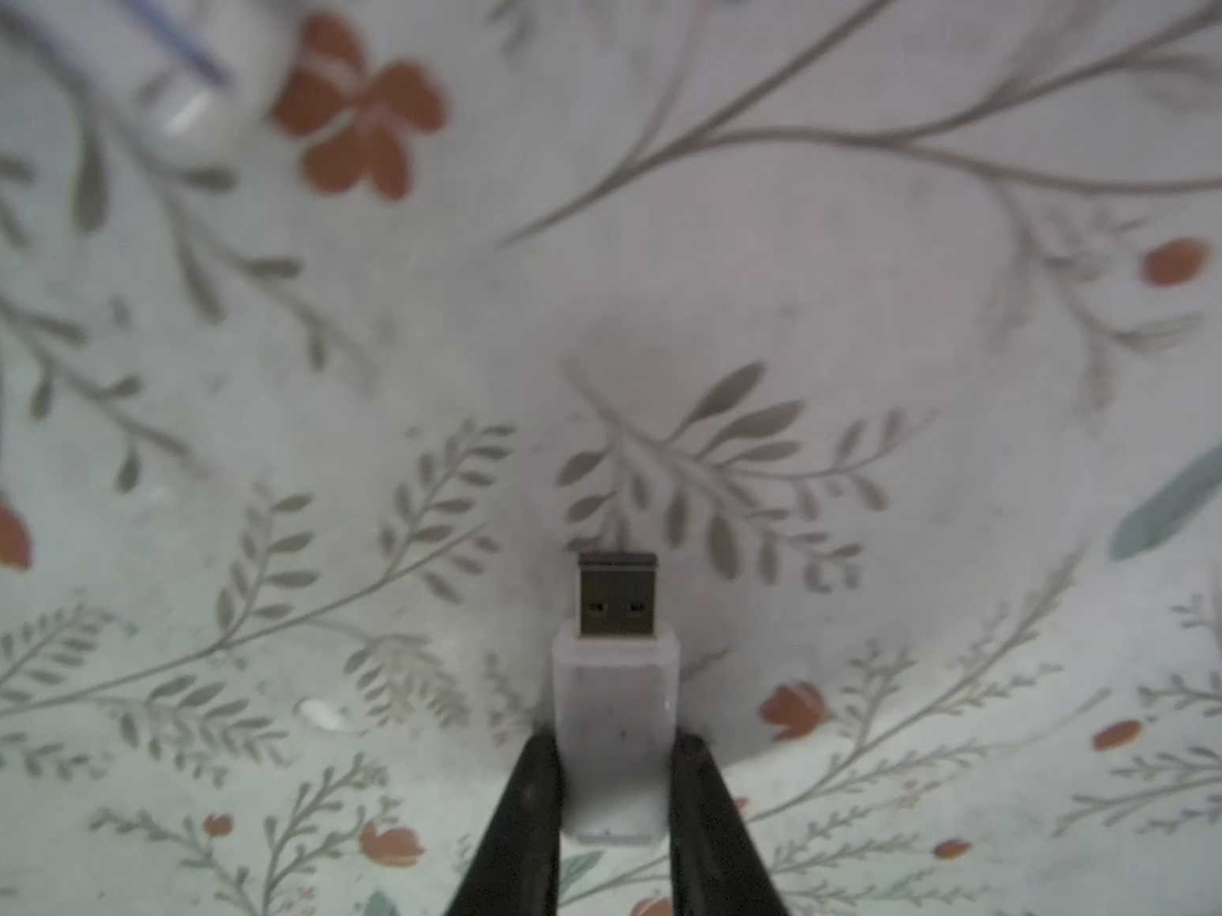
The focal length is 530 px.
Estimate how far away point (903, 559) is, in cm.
8.5
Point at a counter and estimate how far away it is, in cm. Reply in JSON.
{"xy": [931, 329], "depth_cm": 7.2}
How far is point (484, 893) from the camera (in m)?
0.063
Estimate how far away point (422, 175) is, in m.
0.065
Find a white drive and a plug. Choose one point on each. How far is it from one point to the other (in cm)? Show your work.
White drive: pixel (614, 694), depth ≈ 8.4 cm
Plug: pixel (618, 592), depth ≈ 8.3 cm
Gap across the image ≈ 1.5 cm
Depth gap = 8.4 - 8.3 = 0.1 cm
Distance = sqrt(gap across the image^2 + depth gap^2) = sqrt(1.5^2 + 0.1^2) = 1.5 cm
